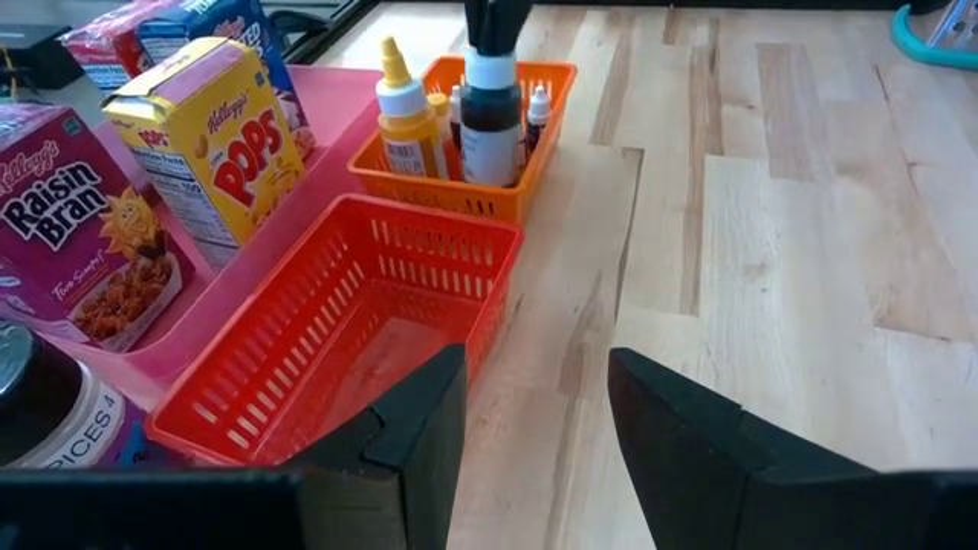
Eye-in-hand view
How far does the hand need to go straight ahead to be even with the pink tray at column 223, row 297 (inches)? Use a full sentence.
Projected onto the approach axis, the distance from the fingertips to the pink tray at column 223, row 297 comes to 4.6 inches.

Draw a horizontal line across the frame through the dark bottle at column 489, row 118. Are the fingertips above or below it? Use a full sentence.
The fingertips appear below the dark bottle at column 489, row 118 in the frame.

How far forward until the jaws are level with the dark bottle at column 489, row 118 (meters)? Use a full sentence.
The fingertips would draw level with the dark bottle at column 489, row 118 after a forward move of 0.191 meters.

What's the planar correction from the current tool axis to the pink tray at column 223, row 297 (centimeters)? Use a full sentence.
To center the pink tray at column 223, row 297 on the tool axis, the gripper moves 13.7 centimeters to the left and 3.1 centimeters down.

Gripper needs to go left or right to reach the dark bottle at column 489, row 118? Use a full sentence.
To reach the dark bottle at column 489, row 118, the hand has to go left.

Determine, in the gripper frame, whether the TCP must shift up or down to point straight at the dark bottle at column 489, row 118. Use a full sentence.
In the gripper's frame, pointing straight at the dark bottle at column 489, row 118 requires the gripper to move up.

